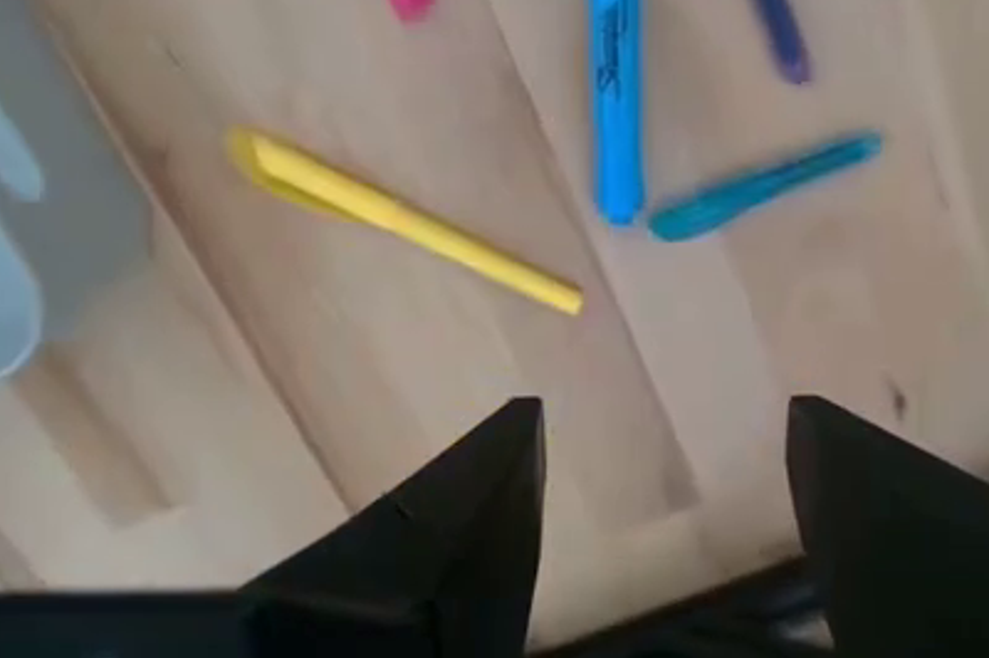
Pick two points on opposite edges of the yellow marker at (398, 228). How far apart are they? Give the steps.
Actual size ≈ 13.5 cm
Opposite edges: (230, 144), (569, 313)
Size in pixels = √((569 - 230)² + (313 - 144)²) = 379 px
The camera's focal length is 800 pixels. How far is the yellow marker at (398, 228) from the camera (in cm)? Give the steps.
Distance from the camera = focal length × actual size / size in pixels = 800 × 13.5 / 379 = 28.5 cm
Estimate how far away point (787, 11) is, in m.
0.273
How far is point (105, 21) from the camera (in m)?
0.267
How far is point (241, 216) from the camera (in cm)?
29.0
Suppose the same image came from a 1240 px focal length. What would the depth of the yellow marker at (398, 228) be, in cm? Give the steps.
Distance from the camera = focal length × actual size / size in pixels = 1240 × 13.5 / 379 = 44.2 cm
